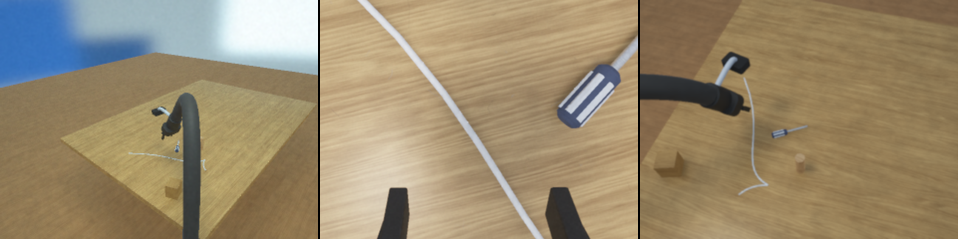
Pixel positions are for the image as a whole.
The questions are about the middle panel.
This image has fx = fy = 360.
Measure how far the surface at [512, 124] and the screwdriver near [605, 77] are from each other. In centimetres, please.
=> About 6.9 centimetres.
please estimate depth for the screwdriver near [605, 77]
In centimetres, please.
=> About 24.5 centimetres.
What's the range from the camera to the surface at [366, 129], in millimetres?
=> About 246 millimetres.
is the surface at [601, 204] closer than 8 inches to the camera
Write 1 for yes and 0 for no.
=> 0
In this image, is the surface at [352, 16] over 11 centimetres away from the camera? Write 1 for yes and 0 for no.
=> 1
